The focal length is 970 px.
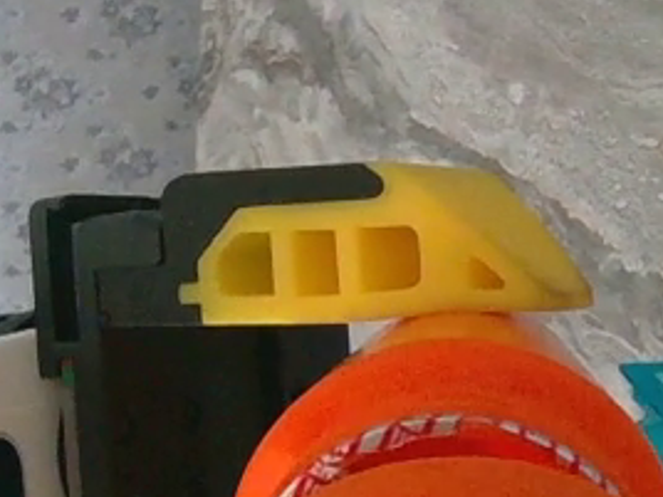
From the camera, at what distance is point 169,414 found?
186mm

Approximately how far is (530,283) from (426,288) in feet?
0.054

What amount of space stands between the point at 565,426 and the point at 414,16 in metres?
0.447

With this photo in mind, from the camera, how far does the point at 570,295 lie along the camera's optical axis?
14.8 cm

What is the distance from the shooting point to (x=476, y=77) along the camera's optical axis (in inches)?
18.91

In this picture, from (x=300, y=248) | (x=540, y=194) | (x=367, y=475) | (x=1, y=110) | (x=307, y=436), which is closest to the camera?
(x=367, y=475)

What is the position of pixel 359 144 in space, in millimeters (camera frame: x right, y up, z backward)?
(18, 61, -577)

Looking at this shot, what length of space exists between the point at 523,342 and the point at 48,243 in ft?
0.345

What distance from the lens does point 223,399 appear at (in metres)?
0.196

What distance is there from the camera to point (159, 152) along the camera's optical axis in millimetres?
834

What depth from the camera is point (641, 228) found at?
0.396 meters

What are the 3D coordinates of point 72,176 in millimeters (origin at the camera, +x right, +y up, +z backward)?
(-204, 57, -805)

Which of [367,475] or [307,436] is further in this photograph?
[307,436]

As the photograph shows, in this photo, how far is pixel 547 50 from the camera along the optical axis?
1.429 feet

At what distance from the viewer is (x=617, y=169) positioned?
1.330ft

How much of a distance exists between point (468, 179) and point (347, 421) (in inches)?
2.75

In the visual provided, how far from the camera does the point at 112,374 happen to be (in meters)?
0.177

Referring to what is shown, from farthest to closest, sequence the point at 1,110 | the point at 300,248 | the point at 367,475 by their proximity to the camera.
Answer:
the point at 1,110, the point at 300,248, the point at 367,475

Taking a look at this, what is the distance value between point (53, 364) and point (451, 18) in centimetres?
35.6

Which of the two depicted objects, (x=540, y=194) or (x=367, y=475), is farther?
(x=540, y=194)

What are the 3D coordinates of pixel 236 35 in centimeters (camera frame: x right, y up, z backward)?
(-6.5, 15.0, -70.1)

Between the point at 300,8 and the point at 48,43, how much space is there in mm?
242
